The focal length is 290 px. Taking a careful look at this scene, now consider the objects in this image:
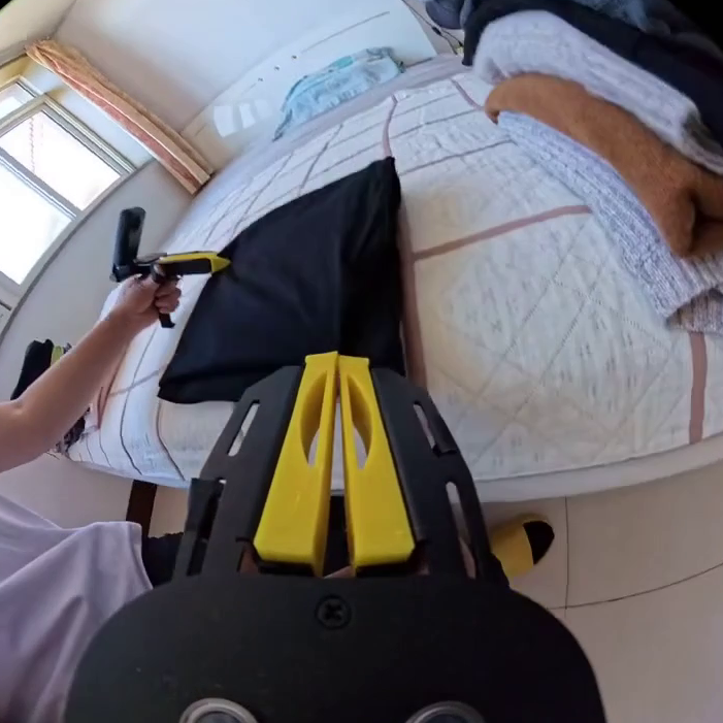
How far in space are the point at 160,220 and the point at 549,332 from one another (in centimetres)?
253.6

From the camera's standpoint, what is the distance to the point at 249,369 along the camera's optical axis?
12.03 inches

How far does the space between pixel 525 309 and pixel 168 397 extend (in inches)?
18.80

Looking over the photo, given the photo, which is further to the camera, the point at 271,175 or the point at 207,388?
the point at 271,175

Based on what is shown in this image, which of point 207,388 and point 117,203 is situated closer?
point 207,388

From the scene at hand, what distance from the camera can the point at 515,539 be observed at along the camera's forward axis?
22.11 inches

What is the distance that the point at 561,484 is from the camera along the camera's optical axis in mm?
205

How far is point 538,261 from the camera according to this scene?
206mm

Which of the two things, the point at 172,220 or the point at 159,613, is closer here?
the point at 159,613

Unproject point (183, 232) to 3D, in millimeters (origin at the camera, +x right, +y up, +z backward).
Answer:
(-942, 725, -1314)

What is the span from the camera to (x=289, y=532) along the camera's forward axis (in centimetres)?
5.8

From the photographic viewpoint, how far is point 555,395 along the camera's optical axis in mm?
177

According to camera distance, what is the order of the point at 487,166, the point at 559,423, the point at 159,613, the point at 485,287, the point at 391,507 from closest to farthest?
1. the point at 159,613
2. the point at 391,507
3. the point at 559,423
4. the point at 485,287
5. the point at 487,166

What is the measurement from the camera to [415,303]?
250 millimetres

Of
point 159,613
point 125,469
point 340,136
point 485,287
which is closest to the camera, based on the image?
point 159,613

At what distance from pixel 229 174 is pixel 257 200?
1354 millimetres

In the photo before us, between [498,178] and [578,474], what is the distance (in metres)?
0.32

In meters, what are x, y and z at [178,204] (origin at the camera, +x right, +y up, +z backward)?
(-1.453, 1.335, -1.918)

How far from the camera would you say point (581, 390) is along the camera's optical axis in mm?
168

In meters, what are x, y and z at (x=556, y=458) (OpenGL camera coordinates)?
(0.150, -0.068, -0.184)

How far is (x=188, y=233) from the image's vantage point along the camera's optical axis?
3.859 feet

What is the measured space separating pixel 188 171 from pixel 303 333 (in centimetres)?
266.4

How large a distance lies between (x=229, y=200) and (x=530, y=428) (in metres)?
1.28
